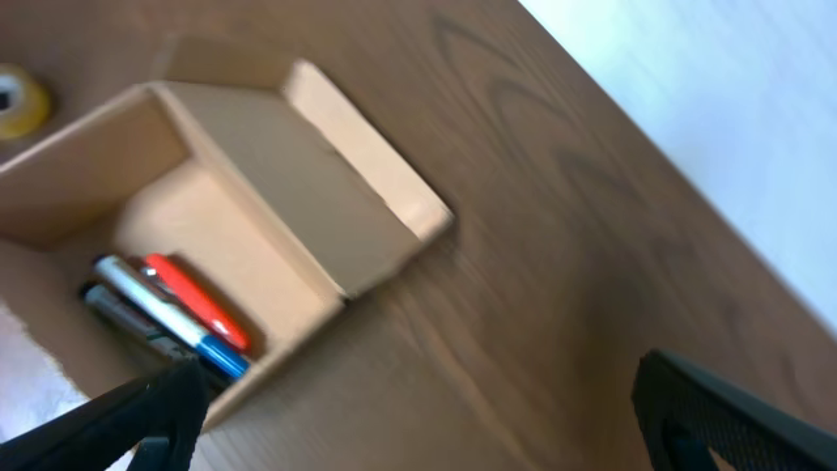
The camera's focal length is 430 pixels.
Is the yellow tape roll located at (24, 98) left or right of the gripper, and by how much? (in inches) 12.4 inches to the left, roughly.
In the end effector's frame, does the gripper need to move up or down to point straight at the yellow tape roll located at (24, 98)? Go up.
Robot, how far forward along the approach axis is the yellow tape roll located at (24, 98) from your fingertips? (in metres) I'd say 0.277 metres.
